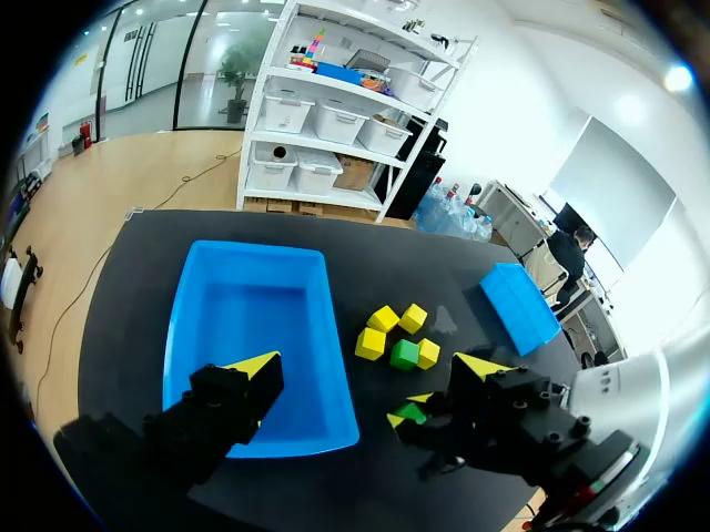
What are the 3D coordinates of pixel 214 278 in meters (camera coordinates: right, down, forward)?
(-0.206, 0.010, 0.270)

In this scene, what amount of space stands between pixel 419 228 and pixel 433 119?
3.373ft

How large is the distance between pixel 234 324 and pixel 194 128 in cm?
317.8

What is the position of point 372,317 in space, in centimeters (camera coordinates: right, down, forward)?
(0.9, 6.5, 32.5)

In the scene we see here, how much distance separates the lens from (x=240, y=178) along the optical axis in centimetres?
125.6

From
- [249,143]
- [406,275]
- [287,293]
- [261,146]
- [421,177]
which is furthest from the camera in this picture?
[421,177]

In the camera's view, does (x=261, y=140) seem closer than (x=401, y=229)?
No

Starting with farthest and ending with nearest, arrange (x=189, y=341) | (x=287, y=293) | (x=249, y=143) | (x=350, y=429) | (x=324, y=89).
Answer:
1. (x=324, y=89)
2. (x=249, y=143)
3. (x=287, y=293)
4. (x=189, y=341)
5. (x=350, y=429)

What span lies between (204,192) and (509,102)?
2.951 metres

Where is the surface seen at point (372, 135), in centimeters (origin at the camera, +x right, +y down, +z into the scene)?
(4.1, -88.7, 134.9)

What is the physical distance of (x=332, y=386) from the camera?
0.212 meters

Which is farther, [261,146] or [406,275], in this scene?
[261,146]

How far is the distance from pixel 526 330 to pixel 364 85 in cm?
152.0

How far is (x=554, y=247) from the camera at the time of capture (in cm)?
134.6

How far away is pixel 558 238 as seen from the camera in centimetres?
133.1

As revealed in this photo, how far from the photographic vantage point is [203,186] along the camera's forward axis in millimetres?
1389

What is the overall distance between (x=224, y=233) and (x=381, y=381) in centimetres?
33.8

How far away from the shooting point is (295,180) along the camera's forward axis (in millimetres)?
1503

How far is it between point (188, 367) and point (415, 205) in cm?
207.5

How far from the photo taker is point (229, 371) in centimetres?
7.0

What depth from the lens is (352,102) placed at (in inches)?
57.95

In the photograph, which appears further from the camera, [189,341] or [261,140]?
[261,140]

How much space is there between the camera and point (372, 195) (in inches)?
73.47
